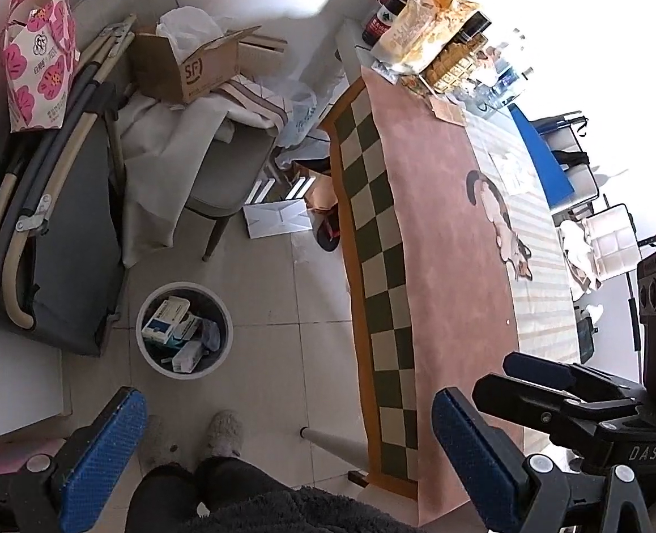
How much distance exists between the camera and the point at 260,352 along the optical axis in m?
1.113

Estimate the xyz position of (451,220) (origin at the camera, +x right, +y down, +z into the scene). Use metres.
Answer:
(0.248, -0.094, 0.663)

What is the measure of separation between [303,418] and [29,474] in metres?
1.160

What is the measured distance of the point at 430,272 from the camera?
58.8 cm

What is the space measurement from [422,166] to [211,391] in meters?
0.878

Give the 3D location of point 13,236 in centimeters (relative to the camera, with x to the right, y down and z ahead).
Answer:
(-38.9, -4.6, 30.2)

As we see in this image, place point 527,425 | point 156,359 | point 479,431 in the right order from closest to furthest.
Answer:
point 479,431 → point 527,425 → point 156,359

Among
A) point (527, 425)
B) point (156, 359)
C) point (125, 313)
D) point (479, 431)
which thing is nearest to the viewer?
point (479, 431)

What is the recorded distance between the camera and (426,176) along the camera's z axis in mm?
666

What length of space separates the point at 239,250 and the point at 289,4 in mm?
818

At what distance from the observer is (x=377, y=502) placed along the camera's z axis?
585 mm

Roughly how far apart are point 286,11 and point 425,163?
55.4 cm

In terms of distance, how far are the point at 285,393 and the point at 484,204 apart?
845mm

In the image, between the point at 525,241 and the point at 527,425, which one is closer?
the point at 527,425

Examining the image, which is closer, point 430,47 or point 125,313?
point 430,47

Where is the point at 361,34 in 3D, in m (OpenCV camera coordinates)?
(0.105, -0.602, 0.760)

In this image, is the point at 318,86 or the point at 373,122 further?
the point at 318,86

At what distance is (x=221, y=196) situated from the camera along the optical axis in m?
0.756

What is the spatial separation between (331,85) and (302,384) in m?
0.969

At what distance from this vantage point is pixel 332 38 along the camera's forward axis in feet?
2.772

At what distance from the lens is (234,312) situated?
1.114m

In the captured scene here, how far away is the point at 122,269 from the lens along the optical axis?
36.86 inches

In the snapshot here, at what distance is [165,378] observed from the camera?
3.095 feet
